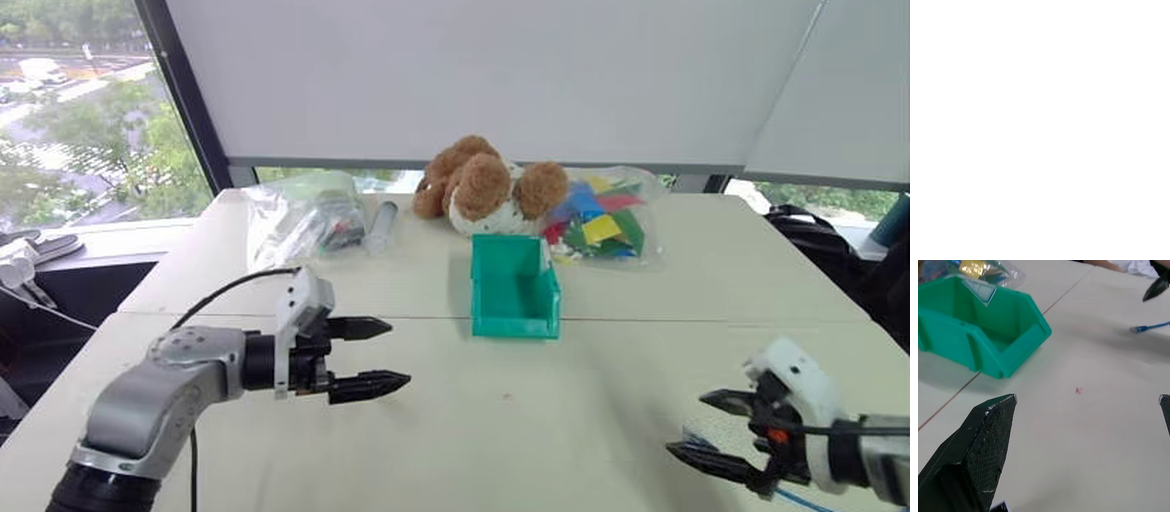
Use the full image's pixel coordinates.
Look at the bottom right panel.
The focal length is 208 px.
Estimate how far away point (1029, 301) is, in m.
0.288
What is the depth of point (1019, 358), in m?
0.262
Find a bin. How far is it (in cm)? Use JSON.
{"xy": [968, 339], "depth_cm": 23.5}
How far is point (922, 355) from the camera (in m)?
0.292
